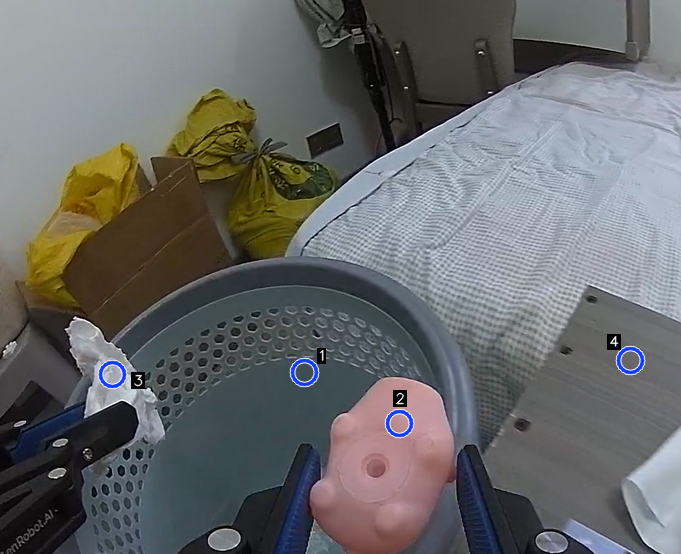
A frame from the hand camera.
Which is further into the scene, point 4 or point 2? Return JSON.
{"result": "point 4"}
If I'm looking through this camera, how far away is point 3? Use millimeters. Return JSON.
{"result_mm": 182}
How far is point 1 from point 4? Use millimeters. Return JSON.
{"result_mm": 248}
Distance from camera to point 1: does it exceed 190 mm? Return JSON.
{"result": true}
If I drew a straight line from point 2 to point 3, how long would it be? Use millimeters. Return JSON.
{"result_mm": 148}
